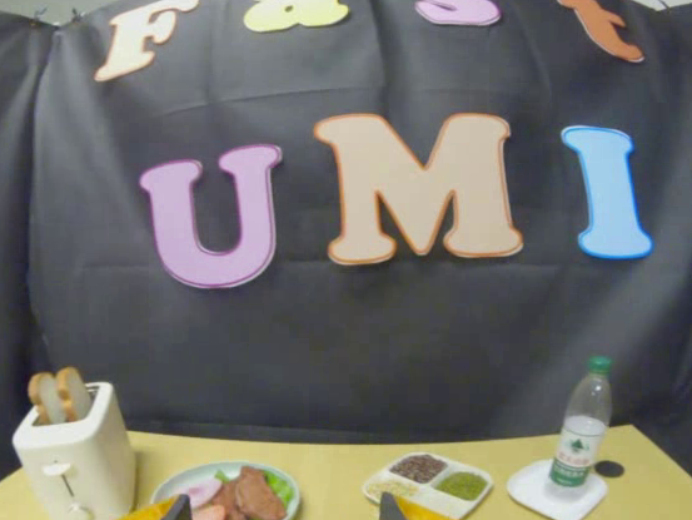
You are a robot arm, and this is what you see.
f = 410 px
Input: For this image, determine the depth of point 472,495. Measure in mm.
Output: 451 mm
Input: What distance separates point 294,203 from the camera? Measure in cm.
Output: 76.3 cm
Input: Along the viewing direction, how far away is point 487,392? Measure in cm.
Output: 72.0 cm
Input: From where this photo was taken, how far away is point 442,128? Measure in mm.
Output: 741 mm
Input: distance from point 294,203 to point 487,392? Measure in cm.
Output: 54.9 cm
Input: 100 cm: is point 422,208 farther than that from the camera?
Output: no
